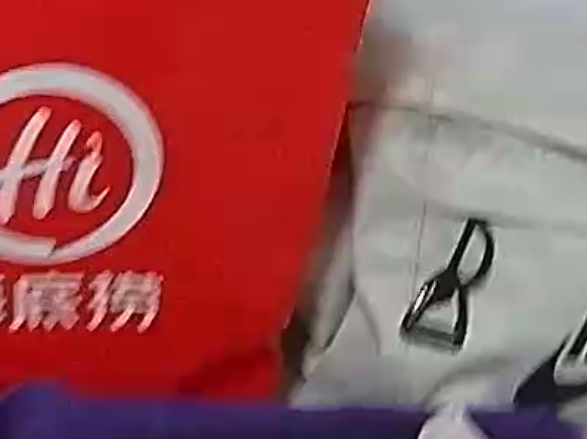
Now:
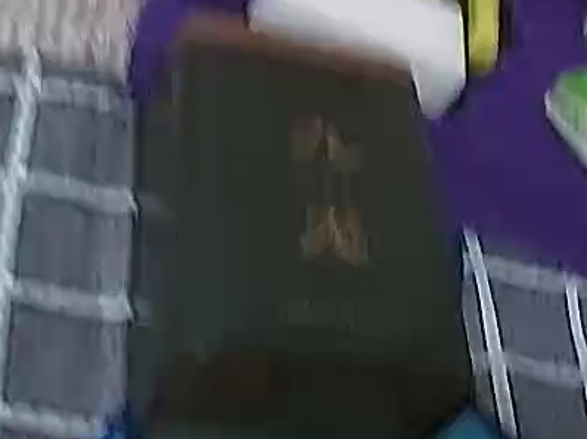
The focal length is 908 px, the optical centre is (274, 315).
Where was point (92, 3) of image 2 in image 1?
out of view
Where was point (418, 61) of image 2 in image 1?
out of view
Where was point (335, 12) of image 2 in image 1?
out of view
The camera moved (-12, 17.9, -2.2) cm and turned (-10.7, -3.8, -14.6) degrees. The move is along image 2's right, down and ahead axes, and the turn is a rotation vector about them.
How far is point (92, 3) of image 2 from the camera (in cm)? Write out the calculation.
Same point in image 1: out of view, so can't triangulate
Depth ≈ 34.8 cm
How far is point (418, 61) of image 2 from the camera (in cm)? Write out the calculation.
Same point in image 1: out of view, so can't triangulate
Depth ≈ 32.1 cm
